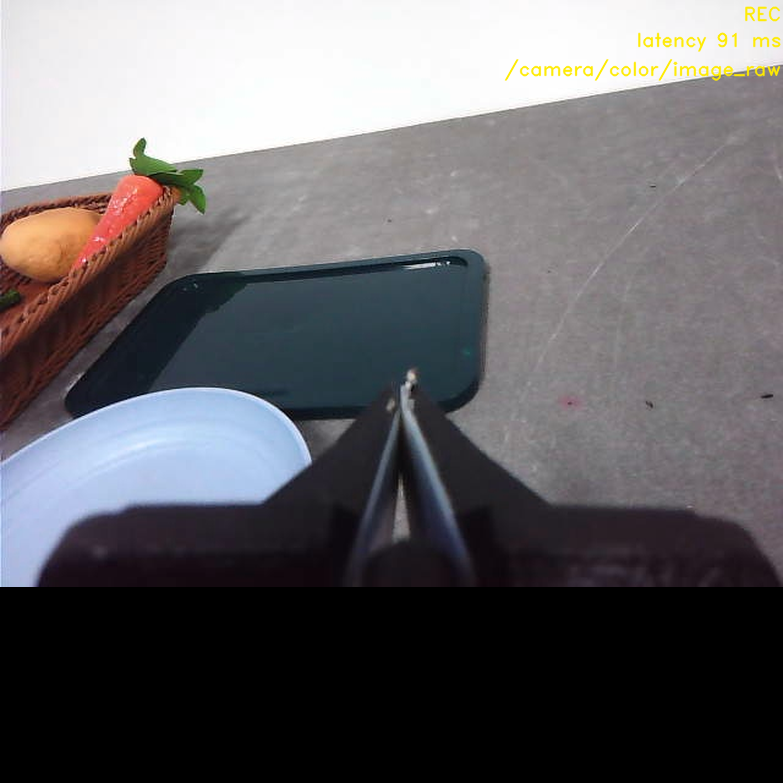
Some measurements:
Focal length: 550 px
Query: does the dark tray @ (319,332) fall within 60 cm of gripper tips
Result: yes
